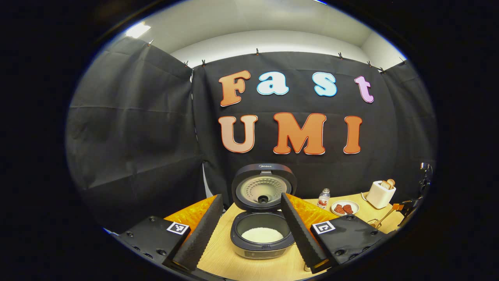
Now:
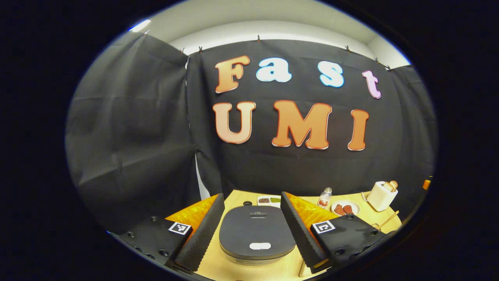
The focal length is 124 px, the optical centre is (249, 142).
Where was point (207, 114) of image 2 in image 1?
[213, 126]
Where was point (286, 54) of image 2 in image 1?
[283, 67]
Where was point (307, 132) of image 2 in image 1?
[304, 140]
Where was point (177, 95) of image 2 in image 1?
[185, 107]
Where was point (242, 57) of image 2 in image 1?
[243, 71]
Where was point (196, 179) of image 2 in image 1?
[203, 187]
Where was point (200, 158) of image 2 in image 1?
[207, 167]
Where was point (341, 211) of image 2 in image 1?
[341, 210]
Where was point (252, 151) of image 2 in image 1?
[255, 159]
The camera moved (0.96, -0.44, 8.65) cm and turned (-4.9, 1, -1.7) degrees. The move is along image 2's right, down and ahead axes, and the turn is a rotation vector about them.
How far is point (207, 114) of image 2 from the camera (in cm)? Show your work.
In image 1: (213, 126)
Lens distortion: too large to triangulate
Depth ≈ 93.6 cm
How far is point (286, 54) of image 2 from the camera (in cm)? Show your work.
In image 1: (283, 67)
Lens distortion: too large to triangulate
Depth ≈ 65.1 cm
